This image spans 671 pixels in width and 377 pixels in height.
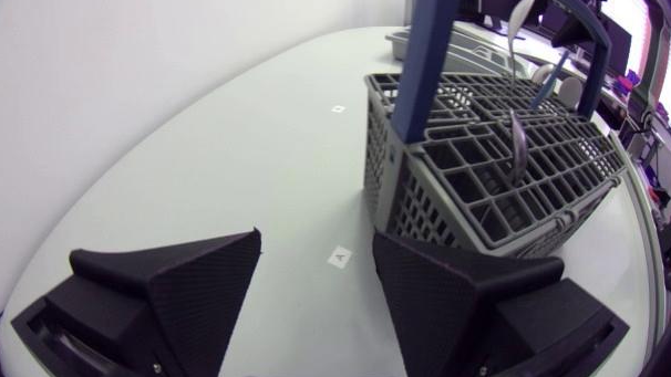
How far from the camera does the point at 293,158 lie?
0.288 meters

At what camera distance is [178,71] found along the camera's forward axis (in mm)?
355

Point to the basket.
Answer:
(496,157)

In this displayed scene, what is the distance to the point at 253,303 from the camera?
0.176m

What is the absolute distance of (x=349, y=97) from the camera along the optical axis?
384 mm

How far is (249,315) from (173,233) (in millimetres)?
121

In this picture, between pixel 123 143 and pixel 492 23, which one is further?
pixel 492 23

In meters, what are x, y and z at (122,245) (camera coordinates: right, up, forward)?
(-0.233, -0.069, 0.198)

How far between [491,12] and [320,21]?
977mm

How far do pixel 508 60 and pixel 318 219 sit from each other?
2.378ft

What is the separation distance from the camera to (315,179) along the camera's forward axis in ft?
0.869

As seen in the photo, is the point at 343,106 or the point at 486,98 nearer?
the point at 486,98

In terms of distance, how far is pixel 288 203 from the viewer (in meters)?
0.243

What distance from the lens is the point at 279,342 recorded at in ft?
0.514

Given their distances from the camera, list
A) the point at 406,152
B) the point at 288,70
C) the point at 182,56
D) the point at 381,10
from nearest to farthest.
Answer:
the point at 406,152 → the point at 182,56 → the point at 288,70 → the point at 381,10

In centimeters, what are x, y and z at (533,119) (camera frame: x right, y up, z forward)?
(14.8, 4.7, 13.8)

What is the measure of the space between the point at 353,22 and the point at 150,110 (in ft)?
2.789

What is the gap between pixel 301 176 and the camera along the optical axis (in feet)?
0.880
